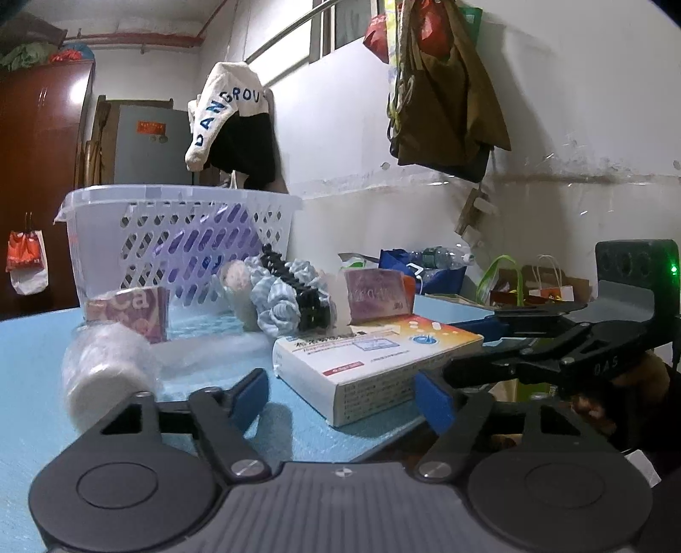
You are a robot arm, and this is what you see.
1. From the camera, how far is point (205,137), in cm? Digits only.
112.2
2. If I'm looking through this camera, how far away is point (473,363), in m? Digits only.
0.153
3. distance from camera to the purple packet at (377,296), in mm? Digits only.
238
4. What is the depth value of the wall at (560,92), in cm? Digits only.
53.5
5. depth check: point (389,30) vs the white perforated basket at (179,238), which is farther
point (389,30)
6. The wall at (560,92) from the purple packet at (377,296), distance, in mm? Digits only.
820
